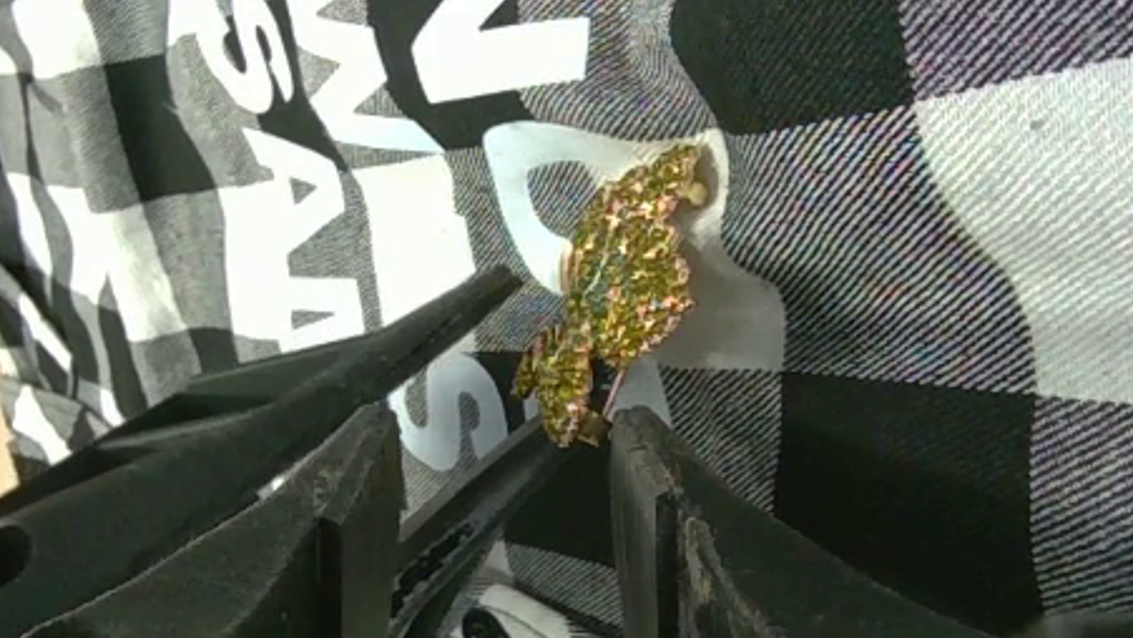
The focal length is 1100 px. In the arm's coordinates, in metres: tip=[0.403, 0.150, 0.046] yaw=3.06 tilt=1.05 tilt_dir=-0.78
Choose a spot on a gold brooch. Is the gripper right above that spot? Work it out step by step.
Gold brooch: pixel (624, 270)
Going straight down, the gripper lands at: (571, 406)
Error right in the picture ≈ 0.002 m
Error up in the picture ≈ 0.019 m
Picture right, in the arm's axes = (cos(yaw), sin(yaw)) = (cos(3.06), sin(3.06)) = (-0.997, 0.082)
Picture up, in the arm's axes = (-sin(yaw), cos(yaw)) = (-0.082, -0.997)
Move = error right × picture right + error up × picture up = 0.002 × (-0.997, 0.082) + 0.019 × (-0.082, -0.997) = (-0.004, -0.019) m
Goal = tip + move = (0.403, 0.150) + (-0.004, -0.019) = (0.399, 0.131) m
Length of the move = √((-0.004)² + (-0.019)²) = 0.019 m
Lined up (within 0.02 m)? 0.019 < 0.02, so yes
